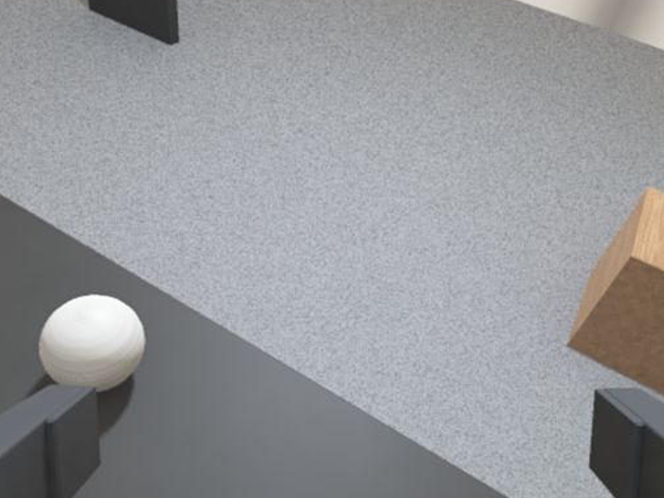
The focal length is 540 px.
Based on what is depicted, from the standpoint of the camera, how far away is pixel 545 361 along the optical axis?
1573mm

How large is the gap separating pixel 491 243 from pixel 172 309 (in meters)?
1.641

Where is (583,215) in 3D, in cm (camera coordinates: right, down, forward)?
(100.4, -13.3, 214.6)

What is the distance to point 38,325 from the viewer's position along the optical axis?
0.429 m

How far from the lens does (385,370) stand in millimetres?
1473

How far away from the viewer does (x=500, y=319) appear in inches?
65.80

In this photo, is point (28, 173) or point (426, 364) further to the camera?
point (28, 173)

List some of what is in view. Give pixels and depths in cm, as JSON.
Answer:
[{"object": "ball", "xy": [92, 342], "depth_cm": 35.5}]

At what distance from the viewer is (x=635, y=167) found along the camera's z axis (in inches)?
98.18

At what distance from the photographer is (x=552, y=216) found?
2108 mm

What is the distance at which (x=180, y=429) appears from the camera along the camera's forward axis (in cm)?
38.2

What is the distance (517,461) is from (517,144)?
1585 mm

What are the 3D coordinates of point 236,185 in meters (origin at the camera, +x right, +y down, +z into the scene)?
(-0.343, -0.228, 1.972)

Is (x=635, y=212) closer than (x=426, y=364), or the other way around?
(x=426, y=364)

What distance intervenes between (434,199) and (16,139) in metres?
1.538

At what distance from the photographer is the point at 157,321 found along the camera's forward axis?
0.447m

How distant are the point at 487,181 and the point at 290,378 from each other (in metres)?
1.960
